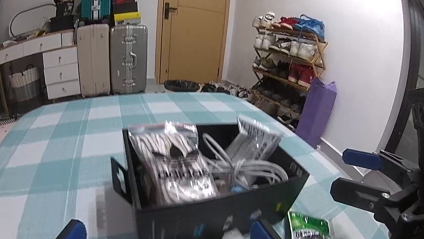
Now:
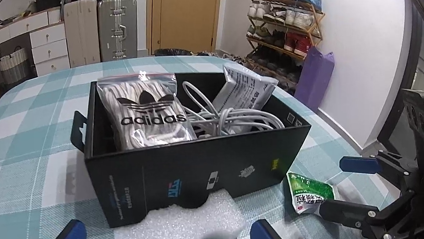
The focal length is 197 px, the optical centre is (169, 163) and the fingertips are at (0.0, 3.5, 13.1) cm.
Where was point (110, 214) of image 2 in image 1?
out of view
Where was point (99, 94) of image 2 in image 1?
[132, 143]
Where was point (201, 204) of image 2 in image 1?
out of view
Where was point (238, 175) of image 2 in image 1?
[248, 218]
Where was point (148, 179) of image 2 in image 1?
[180, 224]
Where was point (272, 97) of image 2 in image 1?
[278, 147]
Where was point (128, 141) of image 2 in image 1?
[164, 193]
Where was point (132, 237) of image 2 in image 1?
out of view
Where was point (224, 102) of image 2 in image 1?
[237, 150]
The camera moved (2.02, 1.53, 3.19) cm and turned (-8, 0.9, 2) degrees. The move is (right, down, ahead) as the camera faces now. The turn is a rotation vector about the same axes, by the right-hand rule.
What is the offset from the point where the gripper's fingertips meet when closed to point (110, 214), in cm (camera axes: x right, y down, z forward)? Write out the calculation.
In image 1: out of view, so can't triangulate
Depth by eye ≈ 12.9 cm
Right of the camera ≈ -4.0 cm
Down from the camera ≈ 3.5 cm
From the fingertips = (right, down, depth) − fingertips = (-4.0, 3.5, 12.9) − (0.0, 3.5, 13.1) = (-4.0, 0.0, -0.2) cm
Between the fingers? maybe
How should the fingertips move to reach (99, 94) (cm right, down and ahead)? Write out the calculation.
In image 1: (132, 143)
Lens distortion: too large to triangulate
Depth by eye ≈ 15.9 cm
Right of the camera ≈ -6.1 cm
Down from the camera ≈ -6.1 cm
From the fingertips = (right, down, depth) − fingertips = (-6.1, -6.1, 15.9) − (0.0, 3.5, 13.1) = (-6.1, -9.6, 2.8) cm
Between the fingers? no
